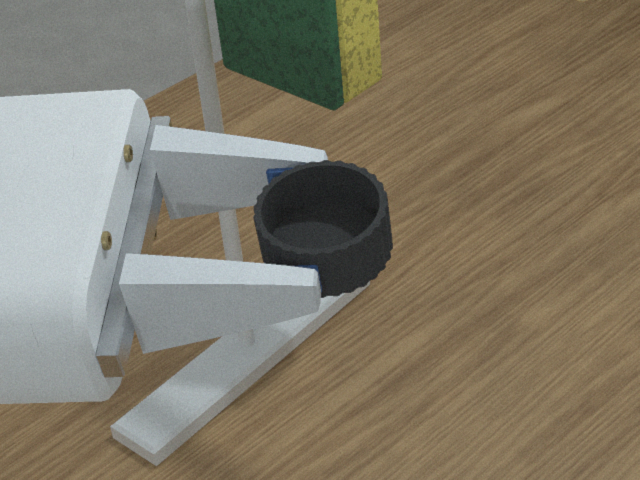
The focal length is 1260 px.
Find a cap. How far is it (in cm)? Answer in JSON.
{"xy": [325, 220], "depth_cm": 35.3}
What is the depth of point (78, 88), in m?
2.200
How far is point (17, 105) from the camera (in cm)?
36.3
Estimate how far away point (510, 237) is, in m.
0.703
